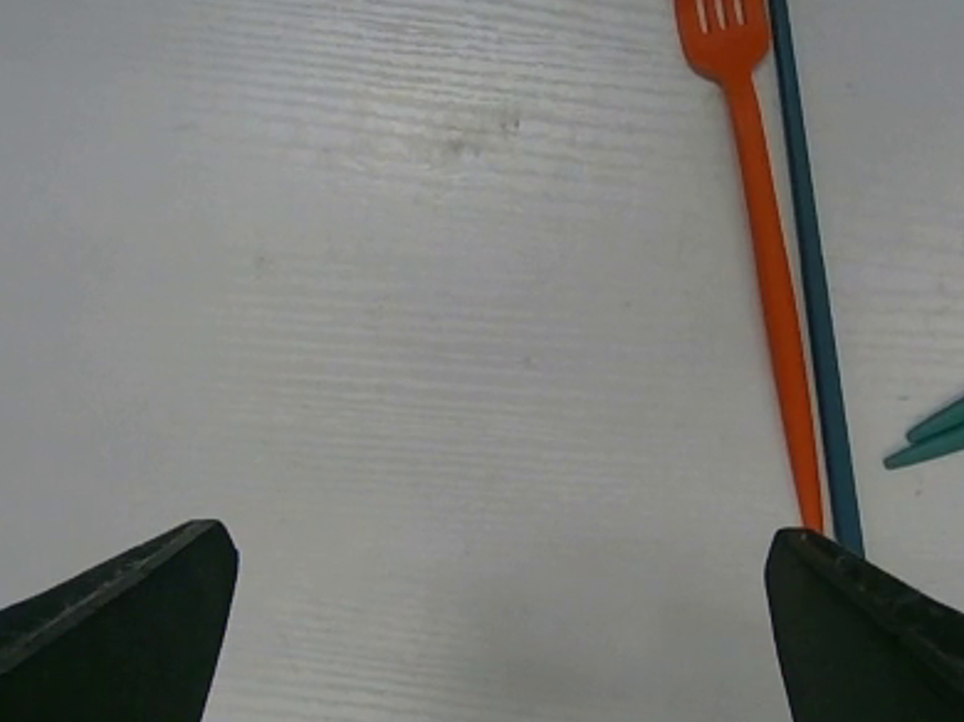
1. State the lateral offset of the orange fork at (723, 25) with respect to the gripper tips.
53mm to the right
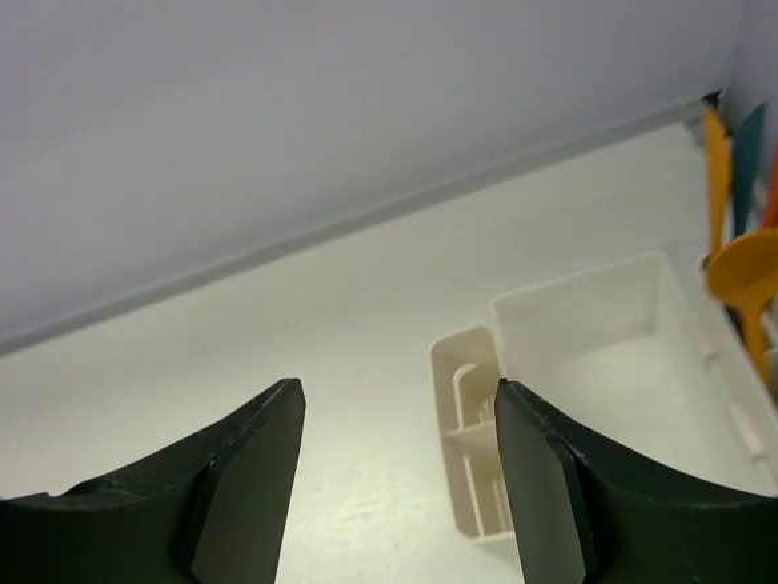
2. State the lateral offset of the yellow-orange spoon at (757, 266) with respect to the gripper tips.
165mm to the right
